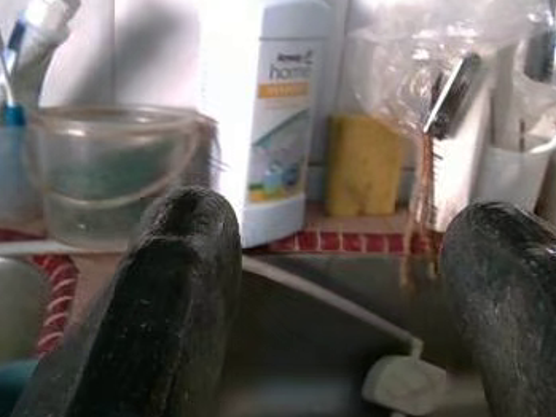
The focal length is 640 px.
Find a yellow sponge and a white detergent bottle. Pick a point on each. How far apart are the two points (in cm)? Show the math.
Yellow sponge: pixel (365, 148), depth ≈ 56.1 cm
White detergent bottle: pixel (266, 27), depth ≈ 44.2 cm
Difference across the image ≈ 11.3 cm
Depth difference = 56.1 - 44.2 = 11.9 cm
Total distance = √(difference across the image² + depth difference²) = √(11.3² + 11.9²) = 16.4 cm
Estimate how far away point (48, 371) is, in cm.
6.4
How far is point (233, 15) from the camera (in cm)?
44.7
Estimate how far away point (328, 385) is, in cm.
56.0
